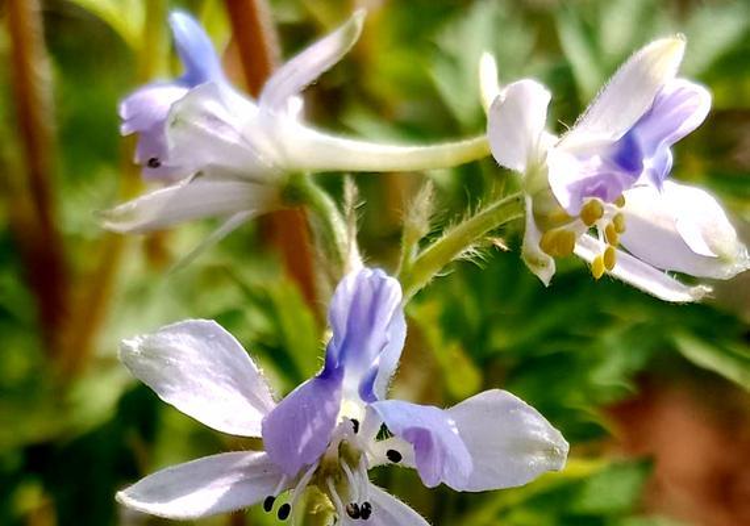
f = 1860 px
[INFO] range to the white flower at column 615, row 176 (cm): 11.5
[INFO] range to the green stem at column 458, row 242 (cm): 11.9
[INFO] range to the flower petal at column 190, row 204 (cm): 12.5
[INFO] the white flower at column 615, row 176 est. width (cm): 2.0
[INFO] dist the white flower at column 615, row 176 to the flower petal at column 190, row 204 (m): 0.029
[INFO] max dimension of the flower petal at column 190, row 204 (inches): 0.5
